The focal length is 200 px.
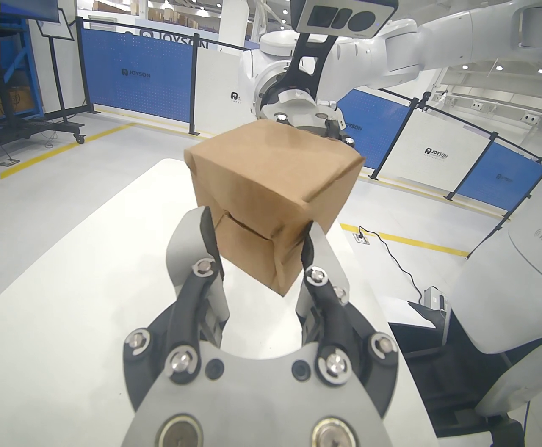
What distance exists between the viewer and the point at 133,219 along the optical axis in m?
0.414

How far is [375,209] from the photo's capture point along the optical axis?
7.638 feet

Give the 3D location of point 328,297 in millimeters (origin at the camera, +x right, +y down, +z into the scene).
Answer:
(28, 29, 82)

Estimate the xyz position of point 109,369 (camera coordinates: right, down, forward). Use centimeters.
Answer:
(-16.7, 16.0, 21.4)

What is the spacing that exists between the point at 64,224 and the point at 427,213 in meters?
3.684

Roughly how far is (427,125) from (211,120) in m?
3.089

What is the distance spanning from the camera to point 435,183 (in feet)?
10.682

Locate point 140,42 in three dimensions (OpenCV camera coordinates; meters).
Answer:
(-1.462, -2.284, 2.315)

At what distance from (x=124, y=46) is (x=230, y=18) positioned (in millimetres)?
2178

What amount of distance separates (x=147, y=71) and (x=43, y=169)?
1.869m

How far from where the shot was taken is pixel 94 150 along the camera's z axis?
192.7 centimetres

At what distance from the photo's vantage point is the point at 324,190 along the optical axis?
0.114m

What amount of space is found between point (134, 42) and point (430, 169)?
4.593 metres

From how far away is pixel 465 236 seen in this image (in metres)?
2.281

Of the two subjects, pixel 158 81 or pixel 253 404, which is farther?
pixel 158 81

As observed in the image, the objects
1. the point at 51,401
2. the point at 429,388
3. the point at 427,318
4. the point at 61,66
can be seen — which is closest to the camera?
the point at 51,401

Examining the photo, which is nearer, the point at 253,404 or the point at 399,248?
the point at 253,404

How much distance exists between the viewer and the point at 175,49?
2353 millimetres

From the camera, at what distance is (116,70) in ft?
8.210

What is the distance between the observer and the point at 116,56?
2.413 m

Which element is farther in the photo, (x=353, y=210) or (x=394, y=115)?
(x=394, y=115)

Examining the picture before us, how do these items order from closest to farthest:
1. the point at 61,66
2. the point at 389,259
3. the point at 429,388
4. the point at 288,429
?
1. the point at 288,429
2. the point at 429,388
3. the point at 389,259
4. the point at 61,66

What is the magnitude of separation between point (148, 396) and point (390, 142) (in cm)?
373.1
